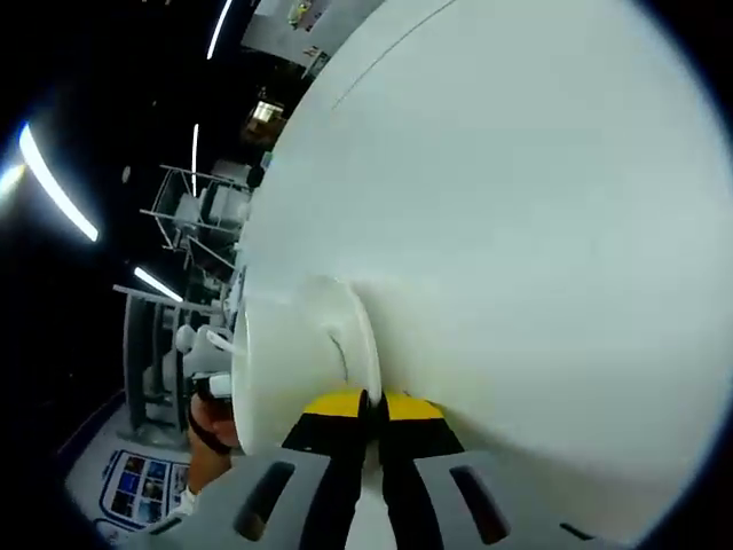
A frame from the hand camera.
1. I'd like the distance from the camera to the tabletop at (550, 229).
around 0.074 meters
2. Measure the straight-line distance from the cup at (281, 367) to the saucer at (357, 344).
around 0.044 meters
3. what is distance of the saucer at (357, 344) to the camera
around 0.131 meters
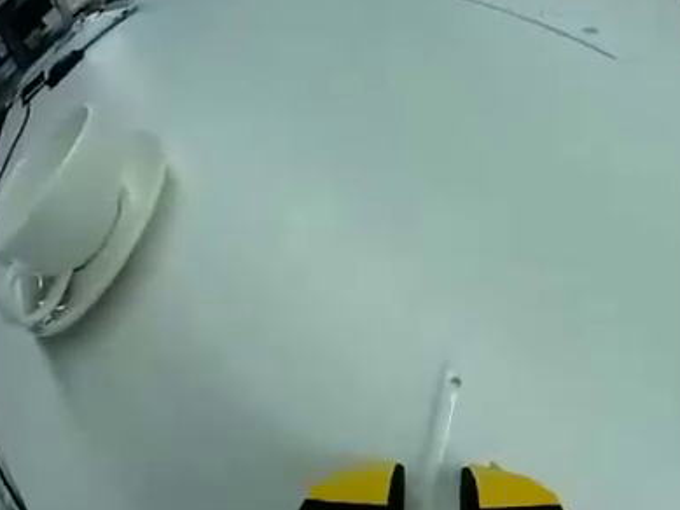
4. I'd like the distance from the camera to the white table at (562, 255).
around 0.143 meters
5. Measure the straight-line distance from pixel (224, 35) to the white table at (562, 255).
around 0.388 meters
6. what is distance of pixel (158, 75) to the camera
around 0.328 meters
